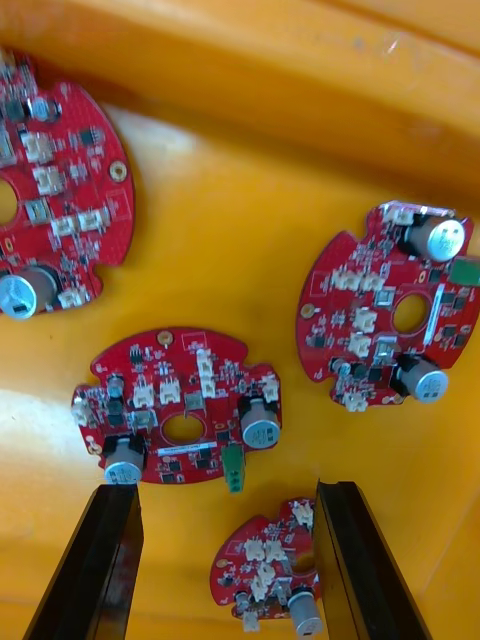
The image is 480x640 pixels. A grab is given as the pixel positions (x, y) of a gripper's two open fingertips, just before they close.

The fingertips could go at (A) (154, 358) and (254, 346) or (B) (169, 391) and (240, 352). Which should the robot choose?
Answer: A

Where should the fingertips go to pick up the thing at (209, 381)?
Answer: [[188, 336], [219, 405]]

